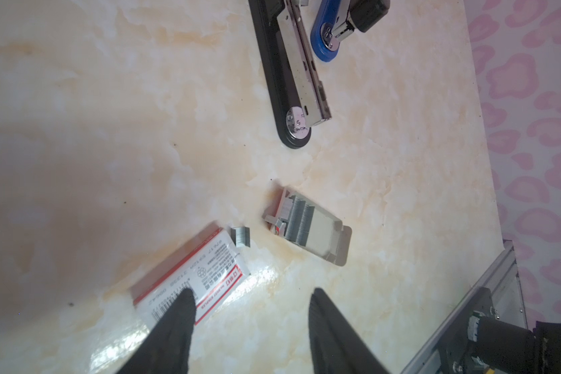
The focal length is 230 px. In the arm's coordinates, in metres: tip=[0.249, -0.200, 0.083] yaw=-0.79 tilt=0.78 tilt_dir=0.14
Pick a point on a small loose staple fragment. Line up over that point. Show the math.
Small loose staple fragment: at (240, 238)
Where the gripper would land: (199, 267)
Error right in the image: about 0.036 m
Error up in the image: about 0.014 m
Image right, in the arm's axes = (cos(yaw), sin(yaw)) = (cos(-0.79), sin(-0.79)) = (0.704, -0.710)
Image up, in the arm's axes = (-sin(yaw), cos(yaw)) = (0.710, 0.704)
Move = error right * image right + error up * image up = 0.036 * (0.704, -0.710) + 0.014 * (0.710, 0.704) = (0.035, -0.016) m
Target = tip + move = (0.249, -0.200) + (0.035, -0.016) = (0.284, -0.216) m
Distance to move = sqrt(0.035^2 + (-0.016)^2) = 0.038 m
Lined up already (within 0.02 m)? 0.038 >= 0.02, so no
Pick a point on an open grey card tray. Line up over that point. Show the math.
Open grey card tray: at (331, 240)
Where the gripper would land: (199, 267)
Error right in the image: about 0.141 m
Error up in the image: about 0.004 m
Image right, in the arm's axes = (cos(yaw), sin(yaw)) = (cos(-0.79), sin(-0.79)) = (0.704, -0.710)
Image up, in the arm's axes = (-sin(yaw), cos(yaw)) = (0.710, 0.704)
Move = error right * image right + error up * image up = 0.141 * (0.704, -0.710) + 0.004 * (0.710, 0.704) = (0.102, -0.097) m
Target = tip + move = (0.249, -0.200) + (0.102, -0.097) = (0.351, -0.297) m
Distance to move = sqrt(0.102^2 + (-0.097)^2) = 0.141 m
Lined up already (within 0.02 m)? 0.141 >= 0.02, so no
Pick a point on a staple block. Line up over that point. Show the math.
Staple block: at (300, 219)
Where the gripper would land: (199, 267)
Error right in the image: about 0.093 m
Error up in the image: about 0.026 m
Image right, in the arm's axes = (cos(yaw), sin(yaw)) = (cos(-0.79), sin(-0.79)) = (0.704, -0.710)
Image up, in the arm's axes = (-sin(yaw), cos(yaw)) = (0.710, 0.704)
Move = error right * image right + error up * image up = 0.093 * (0.704, -0.710) + 0.026 * (0.710, 0.704) = (0.084, -0.048) m
Target = tip + move = (0.249, -0.200) + (0.084, -0.048) = (0.333, -0.248) m
Distance to move = sqrt(0.084^2 + (-0.048)^2) = 0.097 m
Lined up already (within 0.02 m)? 0.097 >= 0.02, so no
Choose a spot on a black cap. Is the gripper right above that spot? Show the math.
Black cap: at (370, 4)
Where the gripper would land: (199, 267)
Error right in the image: about 0.129 m
Error up in the image: about 0.199 m
Image right, in the arm's axes = (cos(yaw), sin(yaw)) = (cos(-0.79), sin(-0.79)) = (0.704, -0.710)
Image up, in the arm's axes = (-sin(yaw), cos(yaw)) = (0.710, 0.704)
Move = error right * image right + error up * image up = 0.129 * (0.704, -0.710) + 0.199 * (0.710, 0.704) = (0.232, 0.049) m
Target = tip + move = (0.249, -0.200) + (0.232, 0.049) = (0.481, -0.151) m
Distance to move = sqrt(0.232^2 + 0.049^2) = 0.237 m
Lined up (within 0.02 m)? 0.237 >= 0.02, so no
